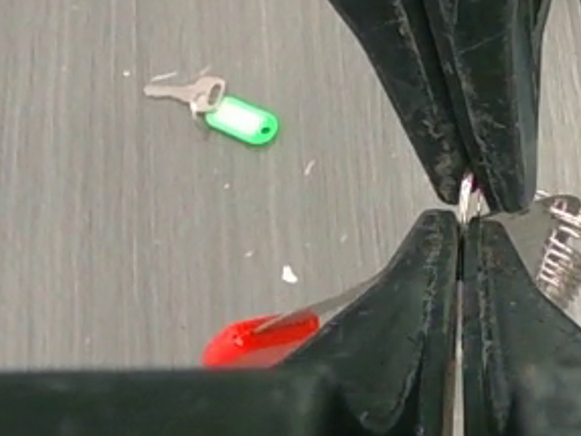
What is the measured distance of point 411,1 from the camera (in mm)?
109

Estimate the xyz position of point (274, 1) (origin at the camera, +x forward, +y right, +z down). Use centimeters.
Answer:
(56.7, -1.0, -14.0)

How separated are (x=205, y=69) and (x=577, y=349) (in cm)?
49.9

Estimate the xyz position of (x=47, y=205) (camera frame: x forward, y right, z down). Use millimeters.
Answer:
(569, -143, -9)

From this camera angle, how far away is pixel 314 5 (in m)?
0.559

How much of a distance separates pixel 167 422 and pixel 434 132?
97 millimetres

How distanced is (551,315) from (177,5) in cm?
52.1

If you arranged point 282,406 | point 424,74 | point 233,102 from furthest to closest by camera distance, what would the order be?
point 233,102, point 424,74, point 282,406

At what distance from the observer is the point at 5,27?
610 mm

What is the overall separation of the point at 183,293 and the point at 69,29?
19.5cm

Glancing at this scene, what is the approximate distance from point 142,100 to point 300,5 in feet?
0.378

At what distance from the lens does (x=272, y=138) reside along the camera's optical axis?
54.2 cm

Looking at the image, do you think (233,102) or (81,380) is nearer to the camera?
(81,380)

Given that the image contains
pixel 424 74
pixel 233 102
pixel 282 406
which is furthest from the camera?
pixel 233 102

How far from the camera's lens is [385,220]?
0.514 metres

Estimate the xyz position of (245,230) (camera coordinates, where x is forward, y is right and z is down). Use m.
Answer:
(0.534, -0.024, 0.006)

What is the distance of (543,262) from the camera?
48.4cm

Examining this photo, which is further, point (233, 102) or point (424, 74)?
point (233, 102)

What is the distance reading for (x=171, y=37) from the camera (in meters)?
0.578

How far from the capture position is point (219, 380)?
0.037 metres

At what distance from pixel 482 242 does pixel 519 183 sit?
0.056ft

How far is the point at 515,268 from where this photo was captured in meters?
0.112
